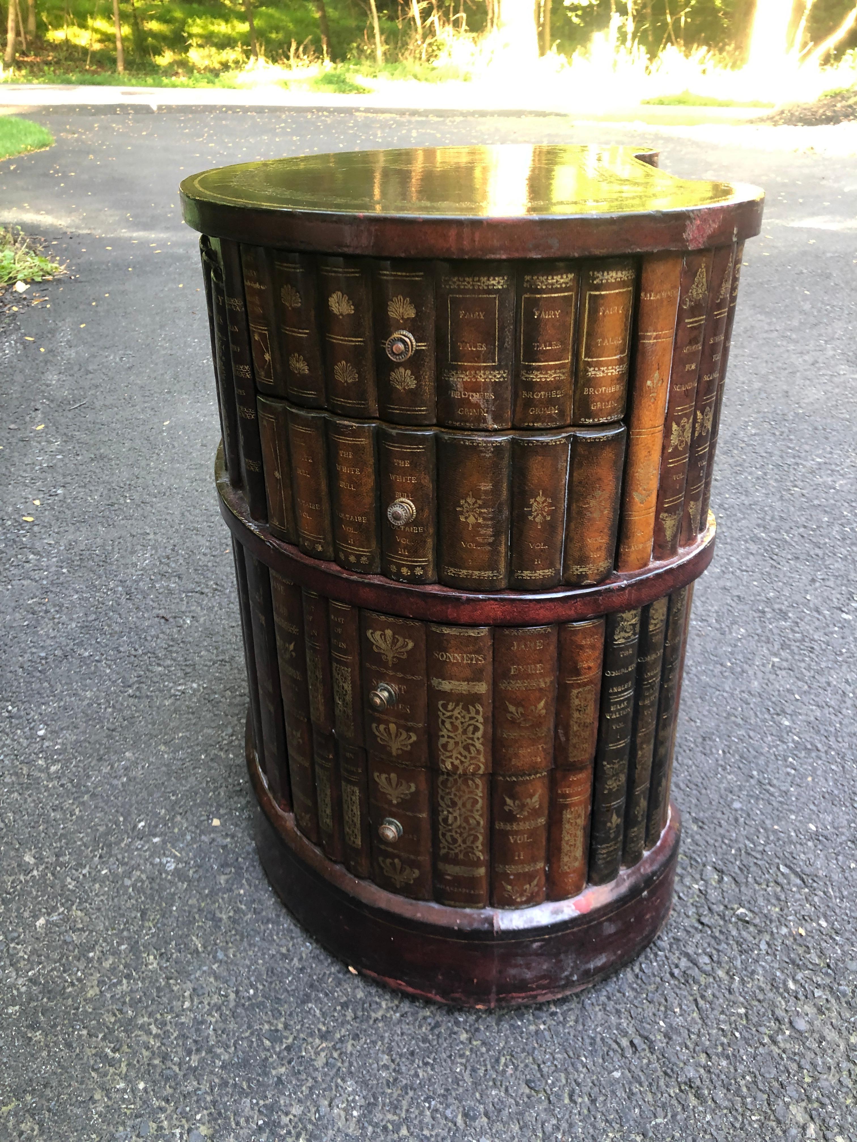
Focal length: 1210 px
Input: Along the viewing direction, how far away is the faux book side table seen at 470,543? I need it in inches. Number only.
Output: 34.9
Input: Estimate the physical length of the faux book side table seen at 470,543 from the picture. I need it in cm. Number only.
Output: 65.0
